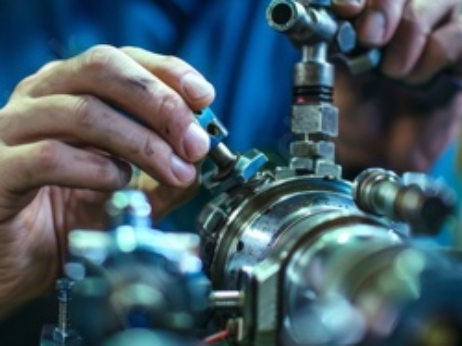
longest extent of the screw at pixel column 63, row 309:
2.5 cm
the machined steel part at pixel column 313, row 67 observed depth:
55.8 cm
the screw at pixel column 63, row 309 / the machined steel part at pixel column 313, row 67 distance:
14.2 cm
